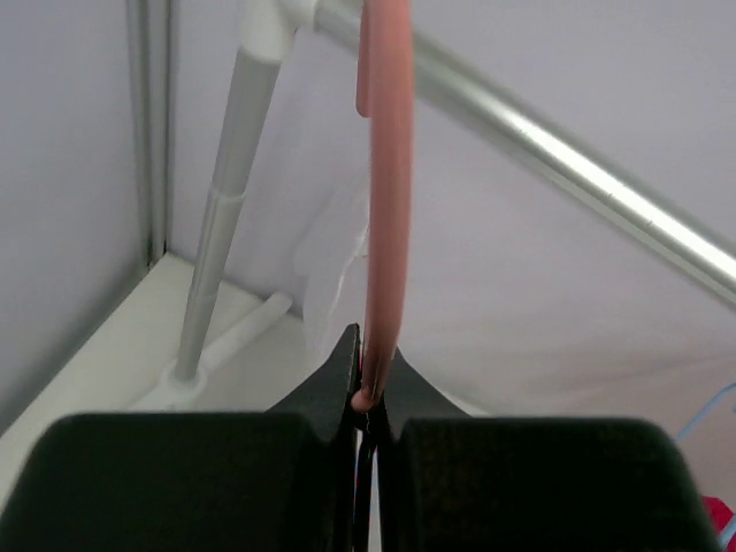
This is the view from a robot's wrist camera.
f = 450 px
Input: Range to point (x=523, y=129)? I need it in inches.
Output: Around 6.7 in
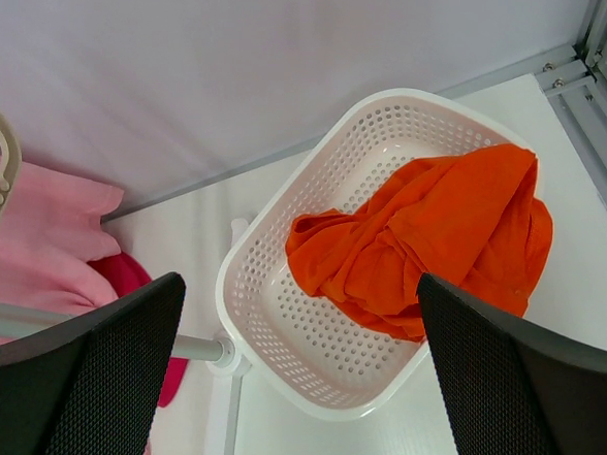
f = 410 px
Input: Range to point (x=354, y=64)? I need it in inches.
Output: Around 19.9 in
